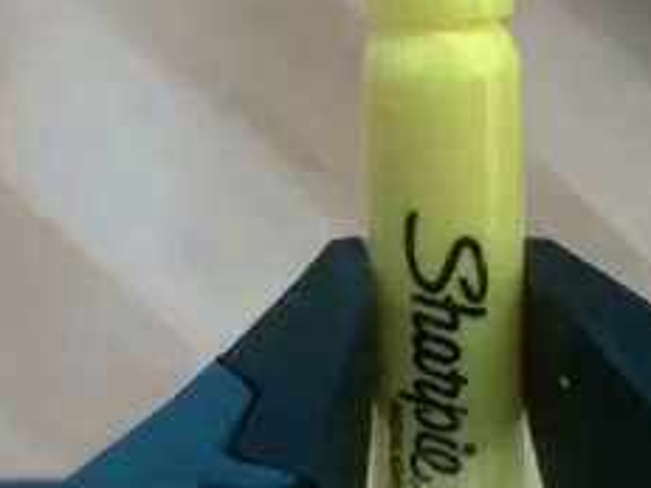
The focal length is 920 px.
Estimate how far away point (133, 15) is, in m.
0.22
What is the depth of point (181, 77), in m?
0.22
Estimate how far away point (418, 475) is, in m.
0.09
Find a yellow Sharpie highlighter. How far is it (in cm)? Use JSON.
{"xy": [438, 55], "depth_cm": 8.8}
